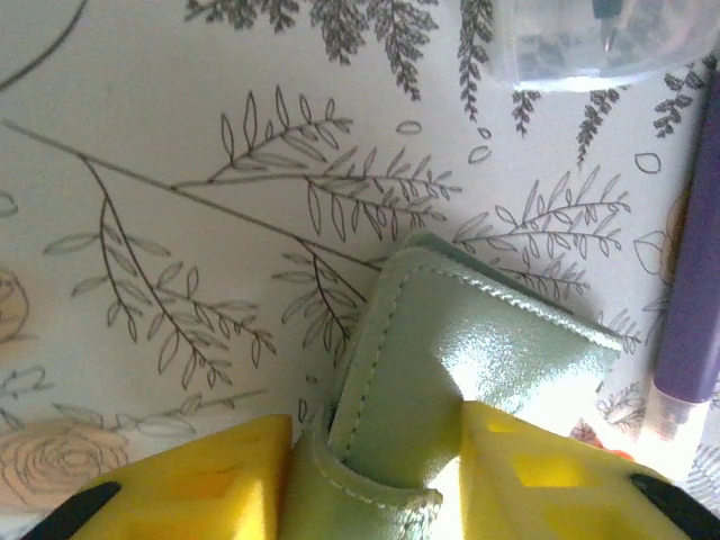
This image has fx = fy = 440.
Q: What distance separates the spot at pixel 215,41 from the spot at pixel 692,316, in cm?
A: Estimated: 13.5 centimeters.
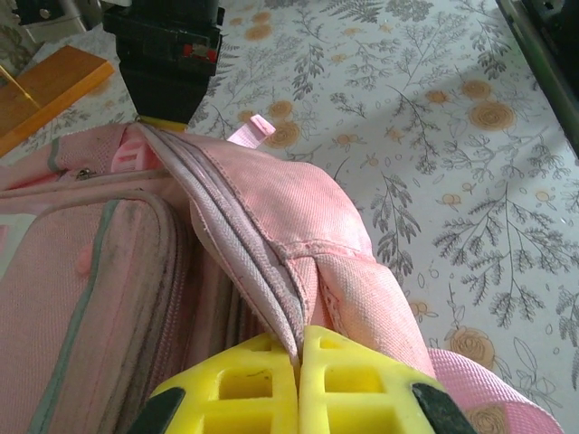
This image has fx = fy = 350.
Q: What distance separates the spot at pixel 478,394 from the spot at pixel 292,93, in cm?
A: Estimated: 34.9 centimeters.
